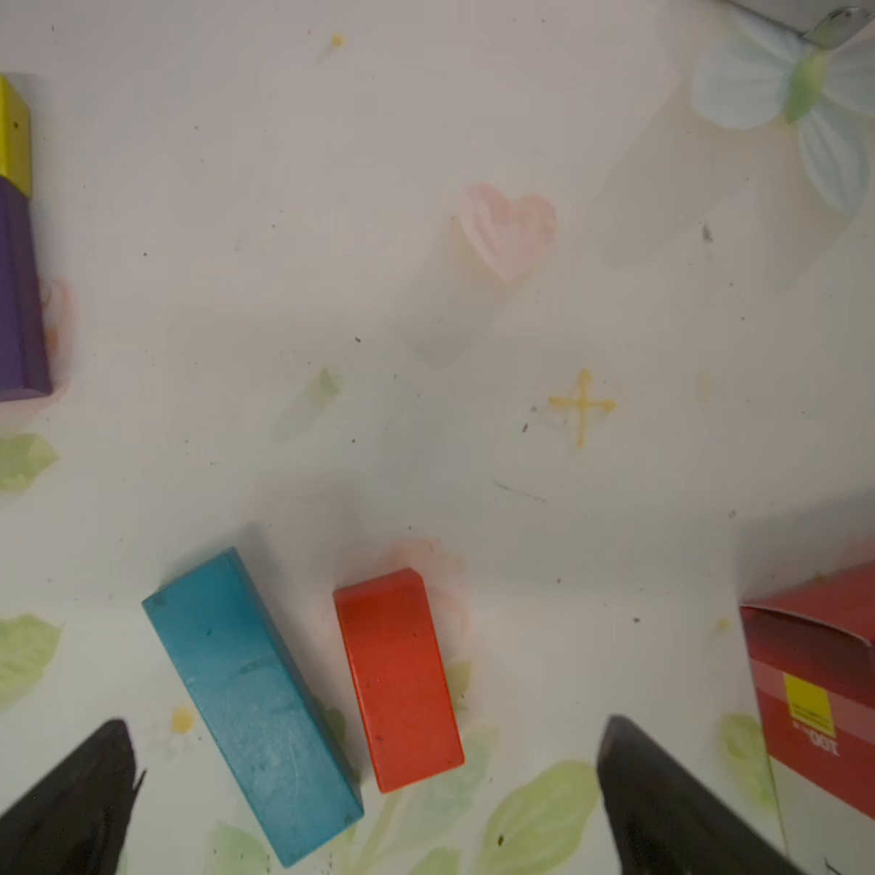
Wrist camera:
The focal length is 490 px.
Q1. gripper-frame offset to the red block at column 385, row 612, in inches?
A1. 0.2 in to the right, 1.0 in down, 2.3 in forward

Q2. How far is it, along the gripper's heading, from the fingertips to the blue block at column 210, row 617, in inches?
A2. 2.0 in

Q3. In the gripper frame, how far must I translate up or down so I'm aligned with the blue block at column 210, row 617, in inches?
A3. 0.8 in down

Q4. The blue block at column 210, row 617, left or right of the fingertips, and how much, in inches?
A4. 1.9 in to the left

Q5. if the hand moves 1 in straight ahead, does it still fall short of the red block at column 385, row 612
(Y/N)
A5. Y

